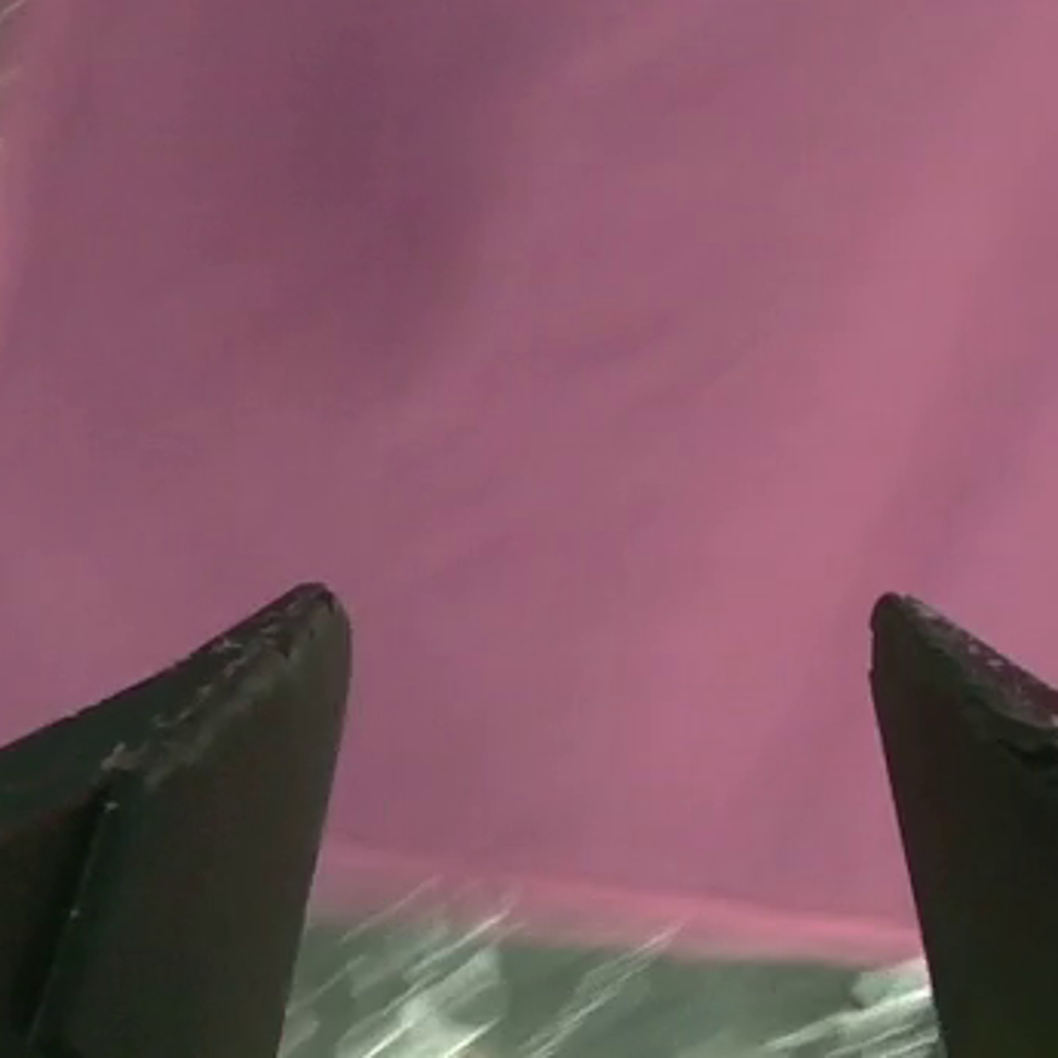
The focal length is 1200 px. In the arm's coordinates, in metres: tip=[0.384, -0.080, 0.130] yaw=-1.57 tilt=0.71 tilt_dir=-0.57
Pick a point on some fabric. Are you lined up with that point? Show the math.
Fabric: at (624, 197)
Where the gripper would land if it went straight down: (392, 414)
Offset right in the image ≈ 0.052 m
Offset up in the image ≈ 0.044 m
Image right, in the arm's axes = (cos(yaw), sin(yaw)) = (cos(-1.57), sin(-1.57)) = (0.001, -1.000)
Image up, in the arm's axes = (-sin(yaw), cos(yaw)) = (1.000, 0.001)
Move = offset right × image right + offset up × image up = 0.052 × (0.001, -1.000) + 0.044 × (1.000, 0.001) = (0.044, -0.052) m
New position = tip + move = (0.384, -0.080) + (0.044, -0.052) = (0.428, -0.132) m
Distance to move = √(0.044² + (-0.052)²) = 0.068 m
Lined up (within 0.02 m)? 0.068 ≥ 0.02, so no
